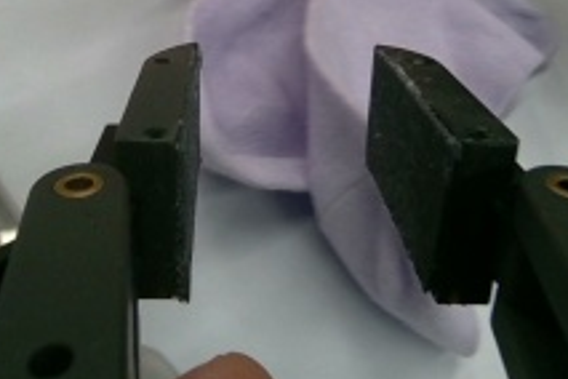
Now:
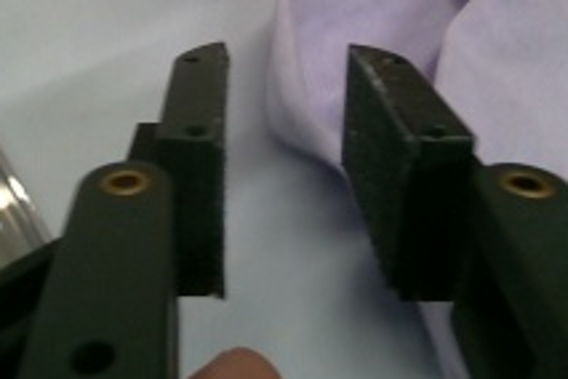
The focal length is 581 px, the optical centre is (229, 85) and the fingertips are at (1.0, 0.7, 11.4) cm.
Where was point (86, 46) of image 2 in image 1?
[52, 64]
